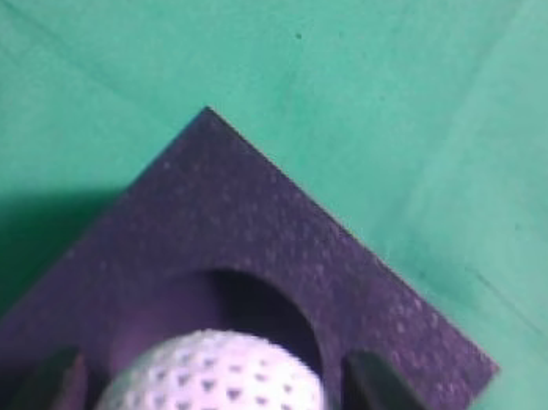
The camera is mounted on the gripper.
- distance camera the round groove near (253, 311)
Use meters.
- 0.166 m.
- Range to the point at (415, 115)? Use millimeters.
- 254 mm.
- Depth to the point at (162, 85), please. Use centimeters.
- 25.5 cm.
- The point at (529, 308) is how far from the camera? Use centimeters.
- 24.3 cm.
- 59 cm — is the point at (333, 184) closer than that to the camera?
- Yes.
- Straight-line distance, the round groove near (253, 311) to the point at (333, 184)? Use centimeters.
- 9.1 cm.
